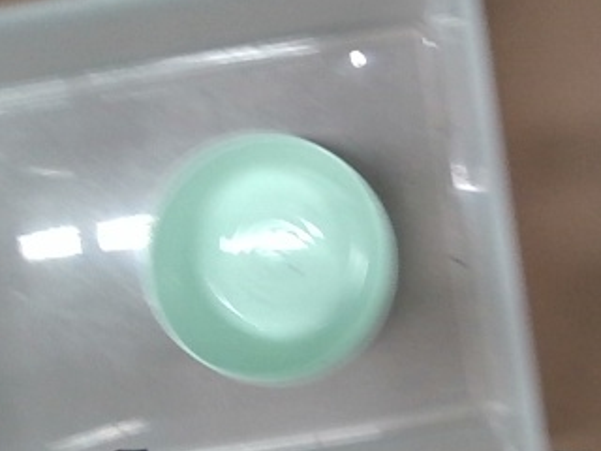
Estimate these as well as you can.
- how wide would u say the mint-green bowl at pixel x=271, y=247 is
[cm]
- Somewhere near 12.5 centimeters.
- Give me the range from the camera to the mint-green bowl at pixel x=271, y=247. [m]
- Roughly 0.384 meters from the viewpoint.
